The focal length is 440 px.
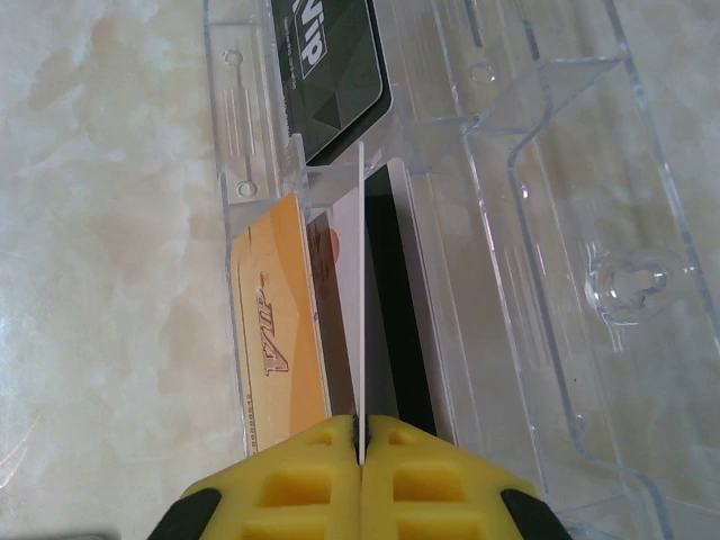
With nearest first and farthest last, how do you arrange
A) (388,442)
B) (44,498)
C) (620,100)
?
1. (388,442)
2. (44,498)
3. (620,100)

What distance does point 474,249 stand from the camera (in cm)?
18.8

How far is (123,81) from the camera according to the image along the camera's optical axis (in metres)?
0.181

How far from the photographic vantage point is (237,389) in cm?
16.0

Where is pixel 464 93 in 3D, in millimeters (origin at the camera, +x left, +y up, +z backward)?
(-49, 85, -206)

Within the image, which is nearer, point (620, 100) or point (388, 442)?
point (388, 442)

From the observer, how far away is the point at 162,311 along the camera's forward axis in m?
0.163

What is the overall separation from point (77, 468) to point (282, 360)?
0.279ft

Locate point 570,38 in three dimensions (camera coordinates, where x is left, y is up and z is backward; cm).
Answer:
(-10.8, 12.1, -22.5)

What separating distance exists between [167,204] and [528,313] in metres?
0.153

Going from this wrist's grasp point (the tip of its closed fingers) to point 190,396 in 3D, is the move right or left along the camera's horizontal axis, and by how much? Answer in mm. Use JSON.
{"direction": "left", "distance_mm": 61}

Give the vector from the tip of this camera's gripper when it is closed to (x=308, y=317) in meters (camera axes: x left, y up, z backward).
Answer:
(0.014, 0.024, -0.021)

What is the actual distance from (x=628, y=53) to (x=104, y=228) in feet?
0.867

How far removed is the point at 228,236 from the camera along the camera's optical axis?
0.567ft

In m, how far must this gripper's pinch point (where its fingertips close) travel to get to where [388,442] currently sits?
0.016

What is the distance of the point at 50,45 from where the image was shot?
0.588 ft

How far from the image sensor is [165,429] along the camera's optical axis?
0.504ft

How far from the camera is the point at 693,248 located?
207 millimetres

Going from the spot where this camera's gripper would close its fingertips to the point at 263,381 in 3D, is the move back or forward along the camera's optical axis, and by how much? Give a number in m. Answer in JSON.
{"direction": "forward", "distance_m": 0.044}

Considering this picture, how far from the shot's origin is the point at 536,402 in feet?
0.581

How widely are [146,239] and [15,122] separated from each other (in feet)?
0.228

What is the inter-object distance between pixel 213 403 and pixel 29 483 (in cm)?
6.1

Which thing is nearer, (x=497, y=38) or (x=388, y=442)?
(x=388, y=442)

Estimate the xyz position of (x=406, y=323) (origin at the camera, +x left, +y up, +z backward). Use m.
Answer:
(-0.011, -0.012, -0.108)

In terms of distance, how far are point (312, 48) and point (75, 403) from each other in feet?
0.471

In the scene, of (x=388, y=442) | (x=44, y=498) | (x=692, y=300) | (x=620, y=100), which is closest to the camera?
(x=388, y=442)
